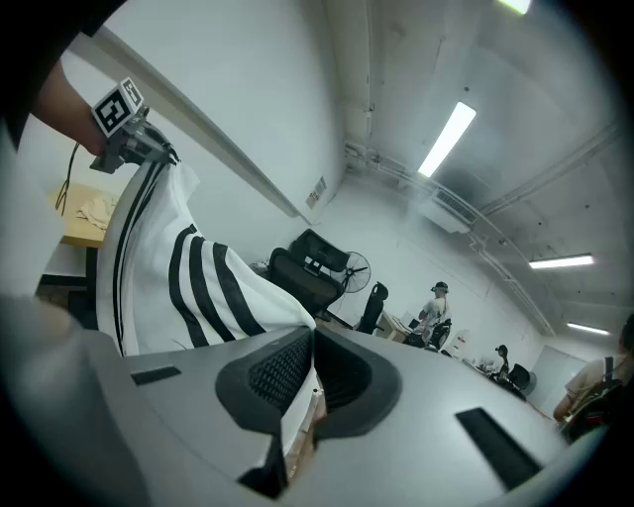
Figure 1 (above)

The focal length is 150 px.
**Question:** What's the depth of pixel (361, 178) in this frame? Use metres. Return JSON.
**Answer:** {"result_m": 3.34}

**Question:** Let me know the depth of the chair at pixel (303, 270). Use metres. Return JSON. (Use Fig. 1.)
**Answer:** {"result_m": 0.92}

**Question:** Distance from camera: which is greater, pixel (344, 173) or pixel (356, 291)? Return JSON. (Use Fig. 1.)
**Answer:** {"result": "pixel (344, 173)"}

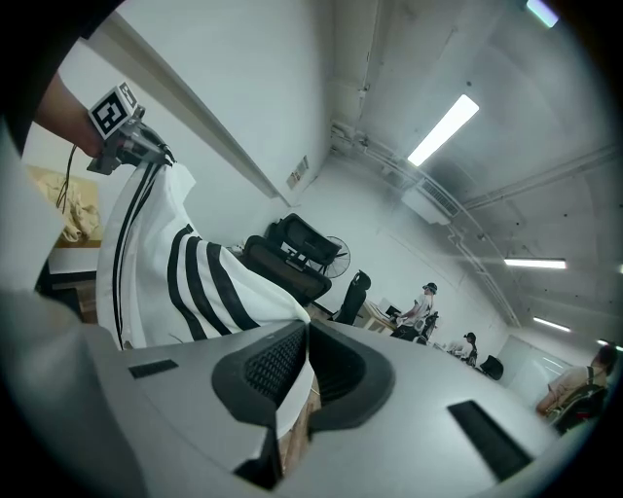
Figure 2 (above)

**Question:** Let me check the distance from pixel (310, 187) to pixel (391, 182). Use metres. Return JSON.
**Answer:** {"result_m": 1.86}

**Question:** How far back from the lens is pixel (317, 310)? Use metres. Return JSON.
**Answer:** {"result_m": 2.95}

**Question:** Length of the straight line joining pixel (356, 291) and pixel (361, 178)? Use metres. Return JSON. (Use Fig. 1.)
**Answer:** {"result_m": 2.61}

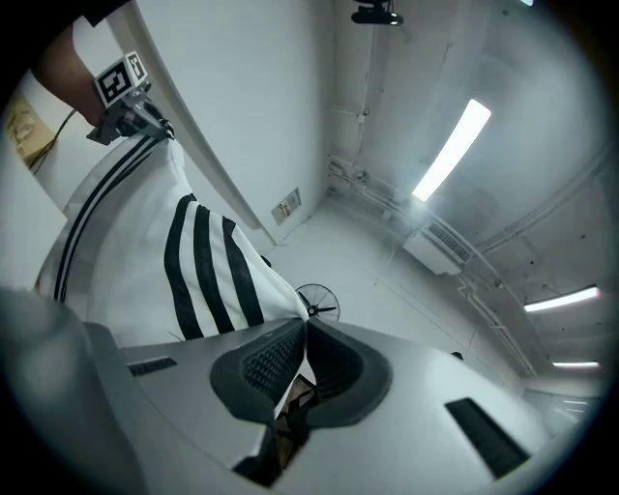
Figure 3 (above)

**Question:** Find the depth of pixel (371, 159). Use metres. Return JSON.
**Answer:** {"result_m": 2.05}

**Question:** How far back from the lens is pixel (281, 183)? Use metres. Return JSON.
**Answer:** {"result_m": 1.84}

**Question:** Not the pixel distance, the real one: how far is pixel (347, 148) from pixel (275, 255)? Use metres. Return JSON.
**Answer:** {"result_m": 2.24}

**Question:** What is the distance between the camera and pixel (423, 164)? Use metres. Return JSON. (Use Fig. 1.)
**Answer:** {"result_m": 1.64}

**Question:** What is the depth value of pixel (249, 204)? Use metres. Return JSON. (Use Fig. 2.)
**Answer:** {"result_m": 2.08}

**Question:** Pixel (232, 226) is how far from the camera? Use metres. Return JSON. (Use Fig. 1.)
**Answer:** {"result_m": 1.72}

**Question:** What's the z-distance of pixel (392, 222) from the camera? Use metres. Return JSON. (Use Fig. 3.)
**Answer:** {"result_m": 2.74}

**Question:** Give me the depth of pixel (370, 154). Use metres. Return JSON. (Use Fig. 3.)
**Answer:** {"result_m": 1.99}

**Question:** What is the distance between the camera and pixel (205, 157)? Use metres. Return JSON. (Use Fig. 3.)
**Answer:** {"result_m": 1.06}

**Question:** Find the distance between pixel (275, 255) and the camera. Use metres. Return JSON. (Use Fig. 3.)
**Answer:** {"result_m": 2.76}

